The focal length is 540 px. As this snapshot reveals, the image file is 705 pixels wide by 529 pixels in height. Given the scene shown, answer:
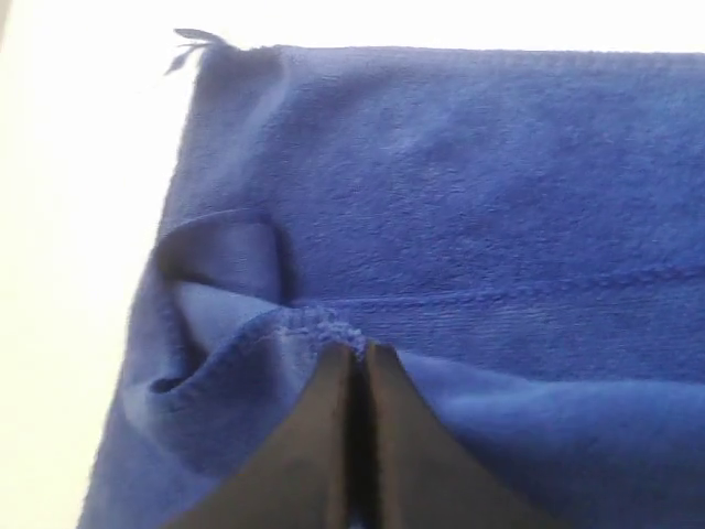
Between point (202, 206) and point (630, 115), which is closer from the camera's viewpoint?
point (630, 115)

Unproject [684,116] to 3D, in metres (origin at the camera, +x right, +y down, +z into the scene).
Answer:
(0.085, -0.032, 0.140)

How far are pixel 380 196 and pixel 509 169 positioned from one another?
0.04m

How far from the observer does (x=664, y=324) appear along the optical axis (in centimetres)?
13.5

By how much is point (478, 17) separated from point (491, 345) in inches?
4.17

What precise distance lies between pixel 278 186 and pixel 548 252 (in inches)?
3.96

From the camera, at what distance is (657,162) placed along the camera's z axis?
0.14m

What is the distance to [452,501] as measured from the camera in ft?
0.21

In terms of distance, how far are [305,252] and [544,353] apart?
3.43 inches

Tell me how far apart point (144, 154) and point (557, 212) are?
0.19 m

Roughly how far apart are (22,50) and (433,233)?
312 millimetres

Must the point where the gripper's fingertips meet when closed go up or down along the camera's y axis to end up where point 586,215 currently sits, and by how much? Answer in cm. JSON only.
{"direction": "up", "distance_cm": 3.9}

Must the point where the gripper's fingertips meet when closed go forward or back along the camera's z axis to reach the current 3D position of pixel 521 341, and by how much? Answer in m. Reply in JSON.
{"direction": "forward", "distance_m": 0.031}

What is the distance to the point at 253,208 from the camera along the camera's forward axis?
0.20 metres

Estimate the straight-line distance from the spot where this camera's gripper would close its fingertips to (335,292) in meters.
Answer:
0.07

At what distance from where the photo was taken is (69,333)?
27.1 cm

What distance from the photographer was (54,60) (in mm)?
319

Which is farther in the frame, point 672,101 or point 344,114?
point 344,114

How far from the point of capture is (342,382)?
96mm

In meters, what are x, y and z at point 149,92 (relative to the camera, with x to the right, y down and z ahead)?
(-0.098, -0.072, 0.266)

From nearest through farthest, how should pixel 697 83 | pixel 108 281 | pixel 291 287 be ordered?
pixel 697 83 < pixel 291 287 < pixel 108 281

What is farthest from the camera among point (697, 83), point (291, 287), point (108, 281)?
point (108, 281)

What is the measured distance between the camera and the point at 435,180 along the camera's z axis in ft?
0.57

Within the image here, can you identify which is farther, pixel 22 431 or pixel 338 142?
pixel 22 431

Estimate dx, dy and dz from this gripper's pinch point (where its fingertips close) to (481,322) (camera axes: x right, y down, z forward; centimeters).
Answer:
(3.6, -0.8, 3.8)

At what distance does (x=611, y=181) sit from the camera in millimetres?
147

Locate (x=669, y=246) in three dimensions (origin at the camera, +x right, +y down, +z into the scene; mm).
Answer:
(80, 2, 137)
